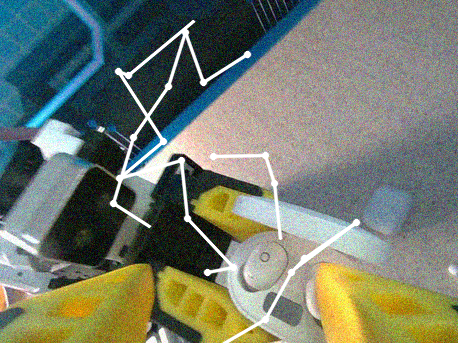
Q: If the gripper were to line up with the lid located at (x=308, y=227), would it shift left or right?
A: right
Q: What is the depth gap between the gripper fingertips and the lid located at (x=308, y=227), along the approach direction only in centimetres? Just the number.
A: 1.6
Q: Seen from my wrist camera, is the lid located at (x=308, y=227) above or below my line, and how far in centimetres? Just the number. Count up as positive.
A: +0.9
